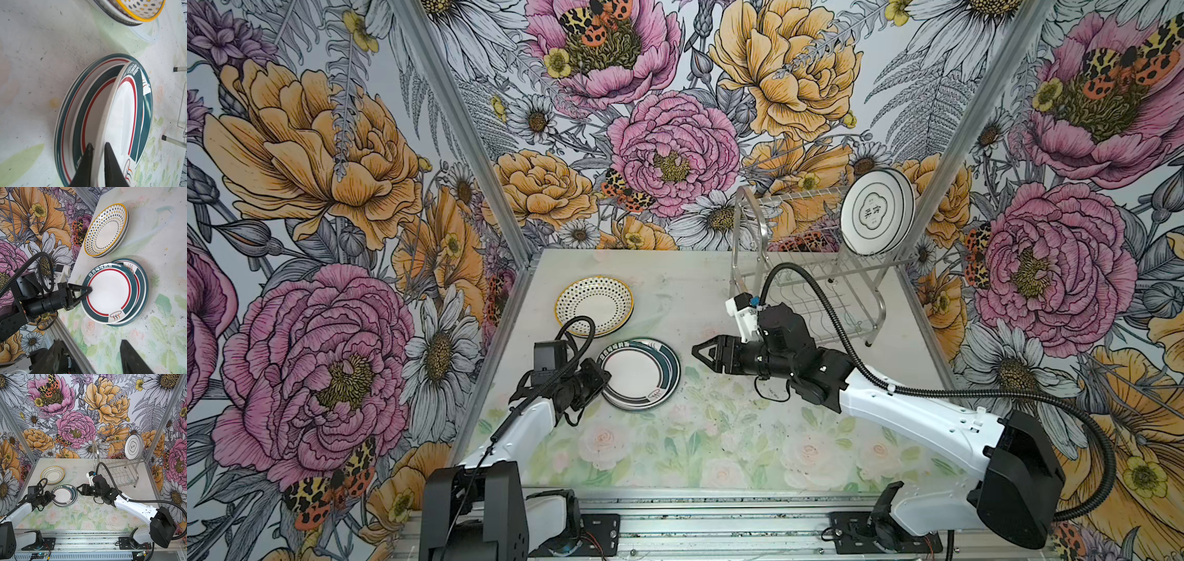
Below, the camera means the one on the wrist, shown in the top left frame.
To grasp the top plate at pixel (123, 113), the jaws have to slide right.
The top plate at pixel (123, 113) lies ahead of the gripper tips, along the gripper axis, by 78mm.
